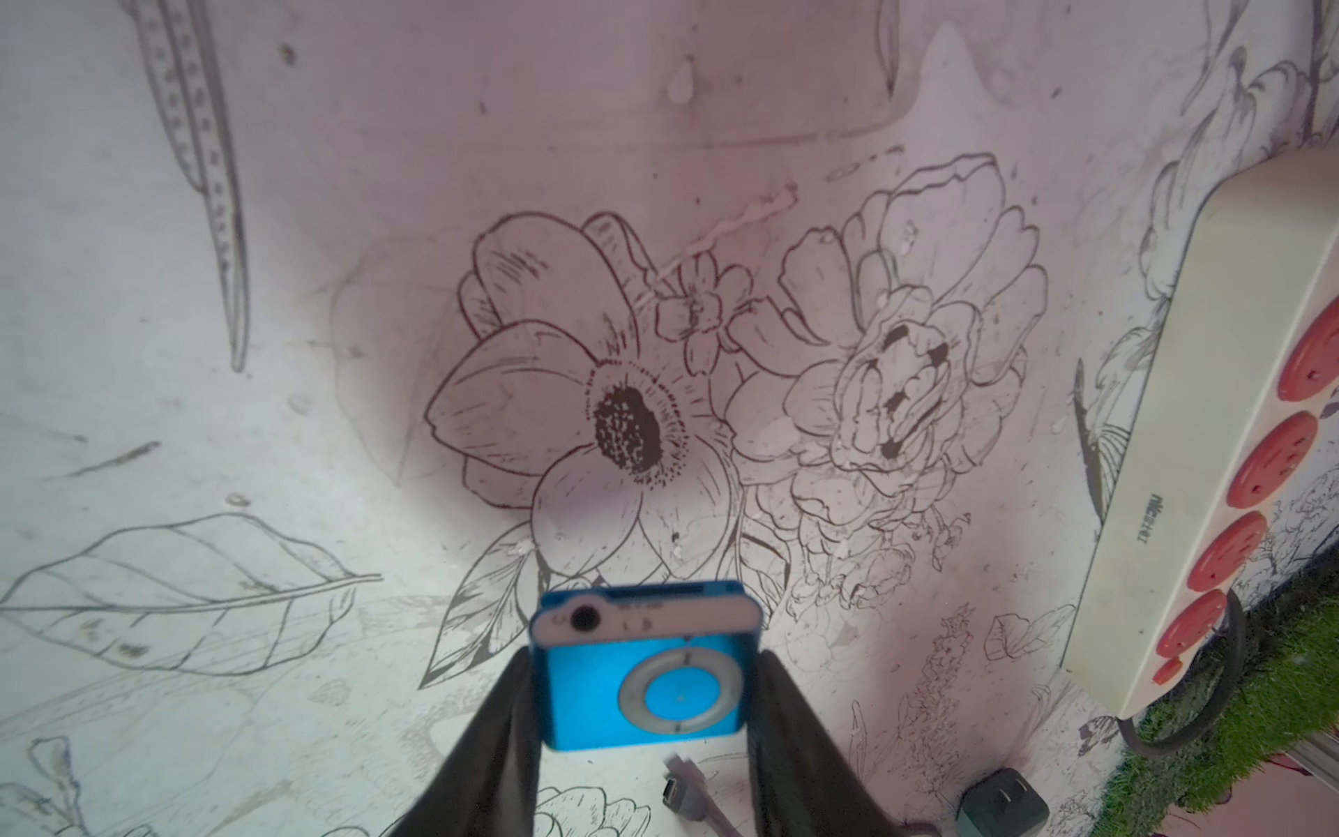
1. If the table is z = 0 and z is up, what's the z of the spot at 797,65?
0.0 cm
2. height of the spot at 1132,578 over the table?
1.5 cm
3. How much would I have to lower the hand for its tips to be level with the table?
3.4 cm
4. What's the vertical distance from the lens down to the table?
9.4 cm
